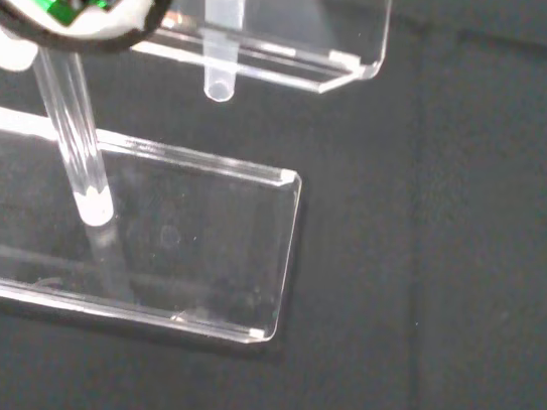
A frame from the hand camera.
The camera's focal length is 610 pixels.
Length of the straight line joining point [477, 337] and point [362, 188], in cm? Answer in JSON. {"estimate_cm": 10.0}
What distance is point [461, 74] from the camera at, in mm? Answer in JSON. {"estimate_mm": 398}
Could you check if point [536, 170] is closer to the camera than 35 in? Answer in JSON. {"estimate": true}
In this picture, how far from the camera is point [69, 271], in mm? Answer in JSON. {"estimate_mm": 300}
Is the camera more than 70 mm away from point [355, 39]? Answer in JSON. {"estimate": true}
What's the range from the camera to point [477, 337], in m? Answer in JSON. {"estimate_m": 0.314}
